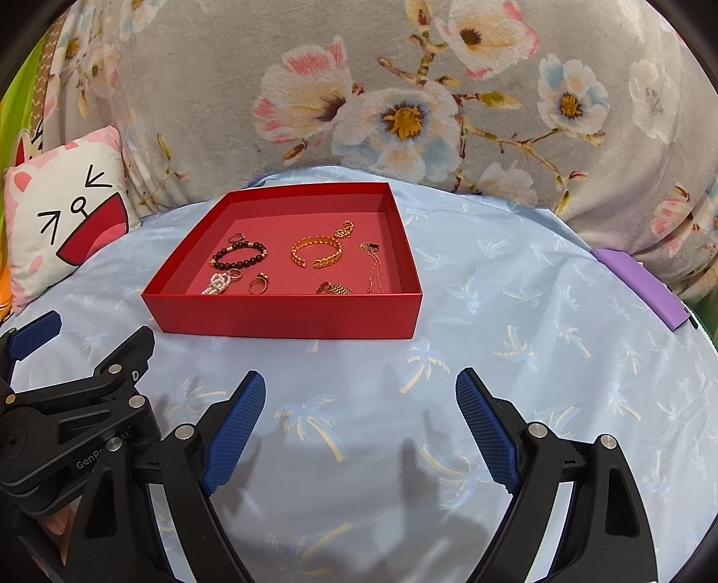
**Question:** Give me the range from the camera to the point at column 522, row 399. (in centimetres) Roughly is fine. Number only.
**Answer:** 17

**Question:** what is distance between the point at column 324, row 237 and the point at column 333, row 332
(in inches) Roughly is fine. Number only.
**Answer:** 6

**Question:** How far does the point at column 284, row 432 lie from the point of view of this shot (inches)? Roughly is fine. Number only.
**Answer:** 6

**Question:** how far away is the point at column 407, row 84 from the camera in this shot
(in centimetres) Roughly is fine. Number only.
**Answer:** 33

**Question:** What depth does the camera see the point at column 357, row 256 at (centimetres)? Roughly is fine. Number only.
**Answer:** 31

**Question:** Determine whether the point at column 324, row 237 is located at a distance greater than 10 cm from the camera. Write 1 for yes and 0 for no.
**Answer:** 1

